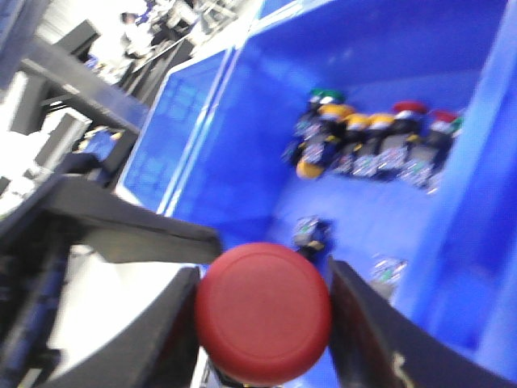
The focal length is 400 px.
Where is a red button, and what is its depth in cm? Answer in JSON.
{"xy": [264, 317], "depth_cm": 10.3}
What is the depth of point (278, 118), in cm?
61.9
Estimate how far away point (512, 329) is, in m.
0.16
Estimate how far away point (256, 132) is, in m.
0.61
